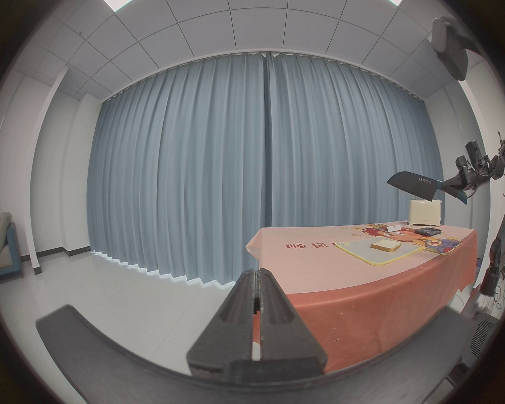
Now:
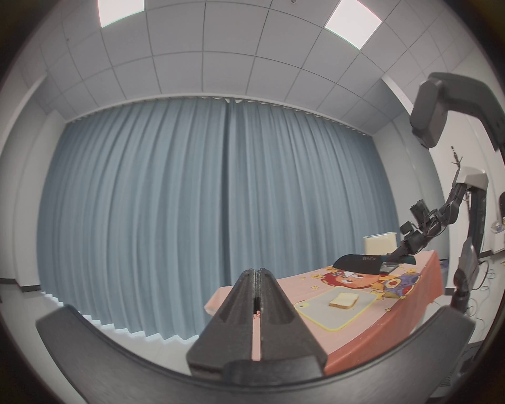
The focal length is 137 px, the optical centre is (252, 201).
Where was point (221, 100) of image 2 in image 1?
[257, 55]
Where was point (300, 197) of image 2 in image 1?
[345, 153]
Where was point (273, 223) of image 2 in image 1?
[316, 177]
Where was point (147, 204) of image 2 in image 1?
[192, 159]
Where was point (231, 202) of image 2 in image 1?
[274, 154]
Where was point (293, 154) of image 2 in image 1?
[339, 107]
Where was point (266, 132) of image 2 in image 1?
[308, 84]
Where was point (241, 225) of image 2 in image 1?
[284, 177]
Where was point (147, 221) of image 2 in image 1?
[193, 173]
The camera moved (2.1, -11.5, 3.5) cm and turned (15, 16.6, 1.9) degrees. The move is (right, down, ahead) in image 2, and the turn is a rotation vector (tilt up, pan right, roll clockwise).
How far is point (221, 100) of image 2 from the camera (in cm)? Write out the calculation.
Match in image 1: (257, 55)
Lens distortion: too large to triangulate
Depth by eye ≈ 161.1 cm
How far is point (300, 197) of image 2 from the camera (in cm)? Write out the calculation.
Match in image 1: (345, 153)
Lens distortion: too large to triangulate
Depth by eye ≈ 145.2 cm
